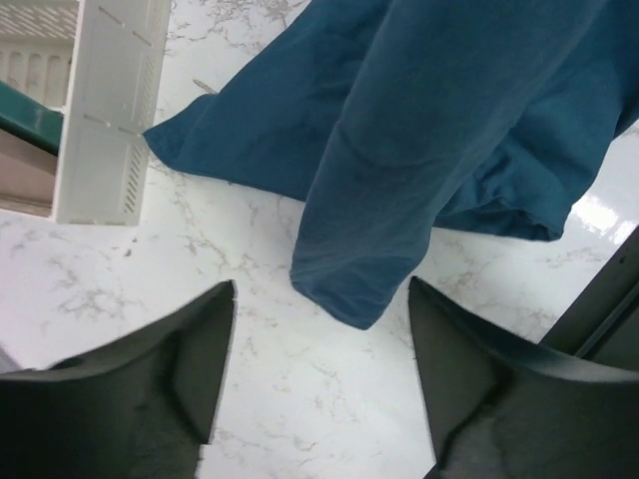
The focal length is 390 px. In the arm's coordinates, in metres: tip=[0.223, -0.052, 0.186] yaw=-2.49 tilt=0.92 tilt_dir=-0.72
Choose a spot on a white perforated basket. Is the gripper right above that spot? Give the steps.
White perforated basket: pixel (85, 57)
Where the gripper would land: (377, 265)
Error right in the picture ≈ -0.200 m
Error up in the picture ≈ 0.155 m
Picture right, in the arm's axes = (cos(yaw), sin(yaw)) = (cos(-2.49), sin(-2.49)) = (-0.795, -0.606)
Picture up, in the arm's axes = (-sin(yaw), cos(yaw)) = (0.606, -0.795)
Move = error right · picture right + error up · picture up = -0.200 · (-0.795, -0.606) + 0.155 · (0.606, -0.795) = (0.253, -0.002) m
Goal = tip + move = (0.223, -0.052) + (0.253, -0.002) = (0.476, -0.054) m
Distance to move = √(0.253² + (-0.002)²) = 0.253 m
Lined up (within 0.02 m)? 0.253 ≥ 0.02, so no
